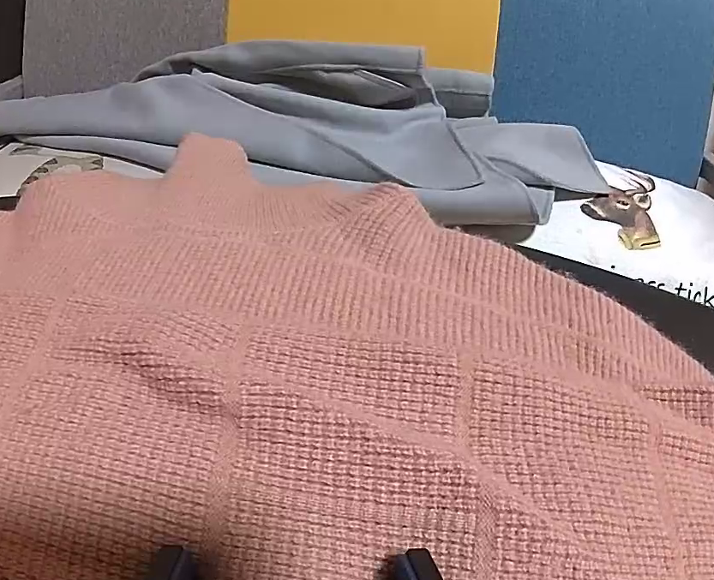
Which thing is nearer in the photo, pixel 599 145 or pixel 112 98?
pixel 112 98

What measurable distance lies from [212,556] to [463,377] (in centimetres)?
8.8

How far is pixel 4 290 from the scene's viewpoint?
6.67 inches

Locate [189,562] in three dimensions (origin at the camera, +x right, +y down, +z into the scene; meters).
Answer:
(-0.035, 0.056, 0.095)

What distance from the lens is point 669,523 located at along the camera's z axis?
0.402 ft

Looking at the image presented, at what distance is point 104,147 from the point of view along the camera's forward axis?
54.6cm

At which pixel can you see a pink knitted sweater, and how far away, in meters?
(294, 380), 0.143 meters

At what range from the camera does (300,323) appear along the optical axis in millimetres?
168

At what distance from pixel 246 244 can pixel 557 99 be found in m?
0.646

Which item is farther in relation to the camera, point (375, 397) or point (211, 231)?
point (211, 231)

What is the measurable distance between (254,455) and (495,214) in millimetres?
413

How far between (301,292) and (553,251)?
0.390m

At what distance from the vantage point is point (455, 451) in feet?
0.431

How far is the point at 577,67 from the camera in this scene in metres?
0.676

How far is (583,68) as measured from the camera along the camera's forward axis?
2.220 ft

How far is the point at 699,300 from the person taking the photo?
0.512 meters

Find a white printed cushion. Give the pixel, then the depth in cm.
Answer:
(637, 235), 53.5 cm

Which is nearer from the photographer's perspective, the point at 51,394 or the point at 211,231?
the point at 51,394

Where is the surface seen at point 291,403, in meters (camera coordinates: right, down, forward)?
(-0.017, 0.030, 0.136)

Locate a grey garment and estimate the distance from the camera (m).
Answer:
(294,115), 0.602 m
